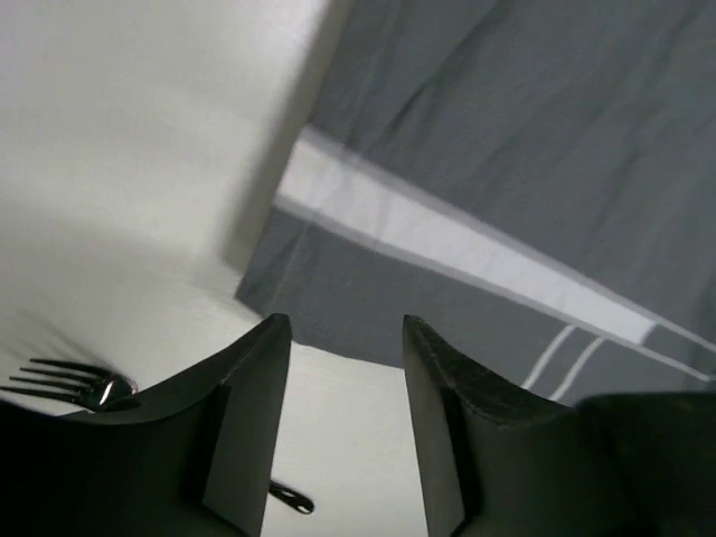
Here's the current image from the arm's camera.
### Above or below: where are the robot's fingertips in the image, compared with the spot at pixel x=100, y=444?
In the image, the robot's fingertips are above the spot at pixel x=100, y=444.

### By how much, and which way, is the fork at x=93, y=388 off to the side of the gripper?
It comes to 5.0 in to the left.

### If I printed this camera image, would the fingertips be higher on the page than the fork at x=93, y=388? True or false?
True.

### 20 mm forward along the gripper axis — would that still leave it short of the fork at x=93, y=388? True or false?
false

